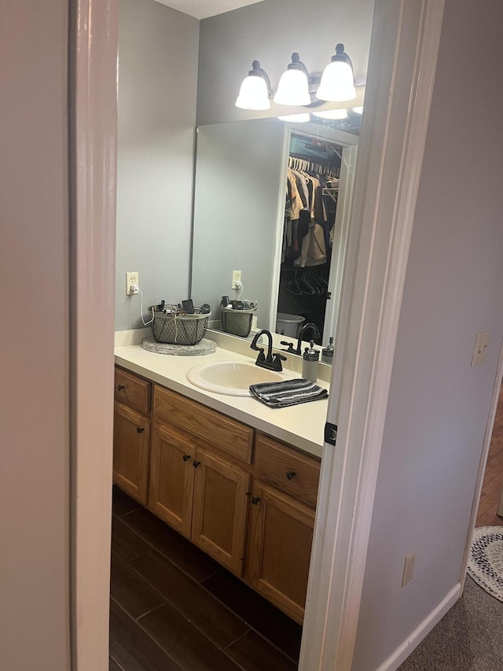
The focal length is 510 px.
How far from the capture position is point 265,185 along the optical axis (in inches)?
102

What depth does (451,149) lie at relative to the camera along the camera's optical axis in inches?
51.7

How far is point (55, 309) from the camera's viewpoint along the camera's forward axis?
606 millimetres

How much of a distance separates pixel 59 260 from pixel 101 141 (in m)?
0.15

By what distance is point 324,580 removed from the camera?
4.69 ft

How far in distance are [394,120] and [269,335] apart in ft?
4.58

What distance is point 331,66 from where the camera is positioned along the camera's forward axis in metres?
2.11

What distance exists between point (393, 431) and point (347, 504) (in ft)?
0.78

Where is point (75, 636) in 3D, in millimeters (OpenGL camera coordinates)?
(-240, -411, -697)

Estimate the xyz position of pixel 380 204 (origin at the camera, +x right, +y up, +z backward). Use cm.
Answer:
(30, 31, -119)

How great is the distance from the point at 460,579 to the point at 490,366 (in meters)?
0.96

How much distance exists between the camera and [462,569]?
2158 millimetres

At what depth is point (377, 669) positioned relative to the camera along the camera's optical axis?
5.59ft

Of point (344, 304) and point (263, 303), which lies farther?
point (263, 303)

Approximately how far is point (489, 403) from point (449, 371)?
45cm

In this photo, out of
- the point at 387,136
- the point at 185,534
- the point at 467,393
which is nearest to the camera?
the point at 387,136

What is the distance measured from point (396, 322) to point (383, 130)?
1.48 feet

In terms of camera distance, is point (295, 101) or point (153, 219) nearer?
point (295, 101)

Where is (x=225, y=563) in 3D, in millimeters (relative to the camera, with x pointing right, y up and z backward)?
(-108, -936, -2096)

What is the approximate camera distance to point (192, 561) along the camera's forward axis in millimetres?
2283

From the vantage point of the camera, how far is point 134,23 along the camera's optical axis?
8.04 feet

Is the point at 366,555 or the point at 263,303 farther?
the point at 263,303

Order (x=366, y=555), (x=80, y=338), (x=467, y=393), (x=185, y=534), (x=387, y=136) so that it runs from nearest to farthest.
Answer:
(x=80, y=338) → (x=387, y=136) → (x=366, y=555) → (x=467, y=393) → (x=185, y=534)
